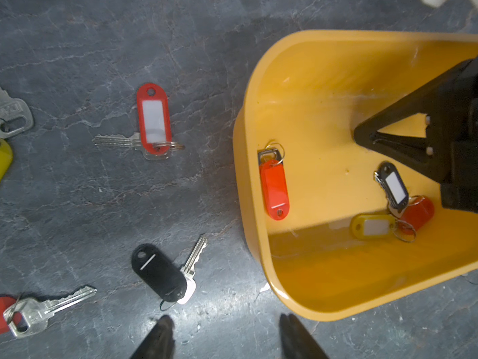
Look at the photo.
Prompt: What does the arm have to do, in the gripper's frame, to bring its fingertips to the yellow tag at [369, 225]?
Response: right 0.139 m, down 0.035 m, forward 0.121 m

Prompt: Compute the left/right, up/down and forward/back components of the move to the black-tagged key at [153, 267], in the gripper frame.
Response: left 0.055 m, down 0.034 m, forward 0.067 m

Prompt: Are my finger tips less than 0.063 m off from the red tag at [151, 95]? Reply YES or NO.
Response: NO

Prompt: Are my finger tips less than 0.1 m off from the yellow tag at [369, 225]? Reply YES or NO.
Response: NO

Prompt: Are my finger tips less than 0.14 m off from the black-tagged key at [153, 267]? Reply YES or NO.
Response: YES

